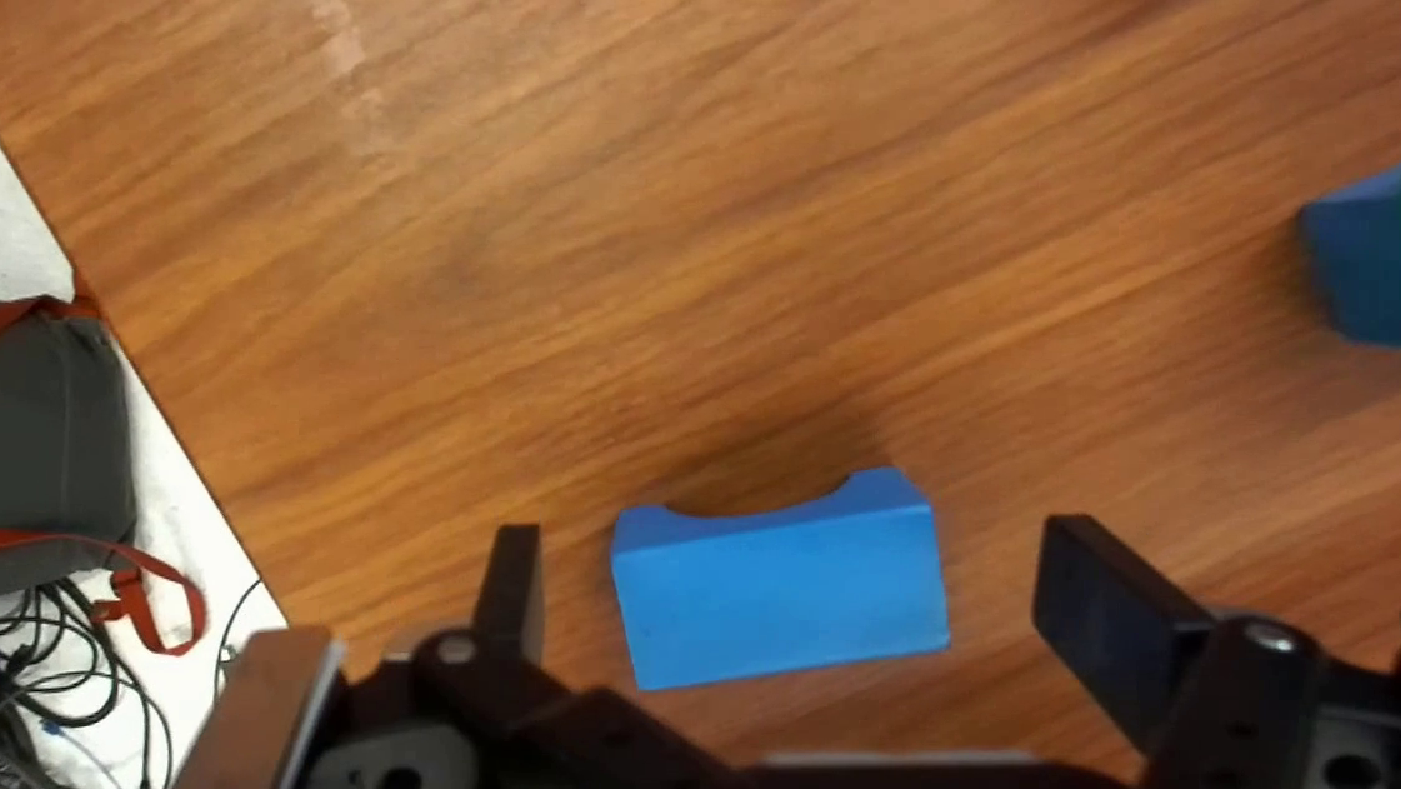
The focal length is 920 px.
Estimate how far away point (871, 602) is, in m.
0.18
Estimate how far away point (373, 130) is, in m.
0.19
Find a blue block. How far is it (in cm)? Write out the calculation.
Pixel: (802, 585)
Edge pixels: (620, 606), (937, 554)
Size in pixels = sqrt((937 - 620)^2 + (606 - 554)^2) = 321 px
Actual size: about 6.2 cm
Distance = focal length * actual size / size in pixels = 920 * 6.2 / 321 = 17.8 cm
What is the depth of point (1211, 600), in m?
0.20
